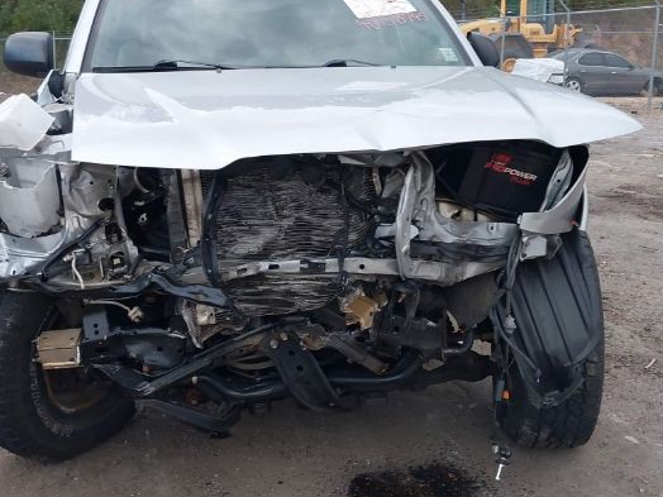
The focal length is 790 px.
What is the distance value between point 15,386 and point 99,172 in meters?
0.89

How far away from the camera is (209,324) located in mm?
2612

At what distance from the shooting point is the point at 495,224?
2684 mm

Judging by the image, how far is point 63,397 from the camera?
10.1 feet

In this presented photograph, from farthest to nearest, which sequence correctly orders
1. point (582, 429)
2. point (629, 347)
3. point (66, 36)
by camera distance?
point (66, 36) > point (629, 347) > point (582, 429)

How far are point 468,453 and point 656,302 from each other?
7.74 feet

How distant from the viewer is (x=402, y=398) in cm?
378

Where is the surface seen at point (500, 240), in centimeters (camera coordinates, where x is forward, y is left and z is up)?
(267, -55, 3)

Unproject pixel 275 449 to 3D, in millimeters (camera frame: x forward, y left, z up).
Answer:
(3317, 235, -826)

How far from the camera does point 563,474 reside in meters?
3.18

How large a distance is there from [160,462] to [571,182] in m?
1.90

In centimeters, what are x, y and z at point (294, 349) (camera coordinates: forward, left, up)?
(272, 13, -34)

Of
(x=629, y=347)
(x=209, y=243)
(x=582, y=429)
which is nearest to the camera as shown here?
(x=209, y=243)

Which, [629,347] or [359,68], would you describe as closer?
[359,68]

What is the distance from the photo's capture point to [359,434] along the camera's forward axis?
3444 mm

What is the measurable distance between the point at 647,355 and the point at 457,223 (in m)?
2.15

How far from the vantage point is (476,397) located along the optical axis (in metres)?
3.82

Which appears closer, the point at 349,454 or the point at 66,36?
the point at 349,454

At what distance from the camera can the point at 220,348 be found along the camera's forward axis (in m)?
2.70

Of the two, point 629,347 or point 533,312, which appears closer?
point 533,312

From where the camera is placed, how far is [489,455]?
10.8ft

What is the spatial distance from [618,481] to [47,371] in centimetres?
219

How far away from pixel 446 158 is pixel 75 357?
4.82ft
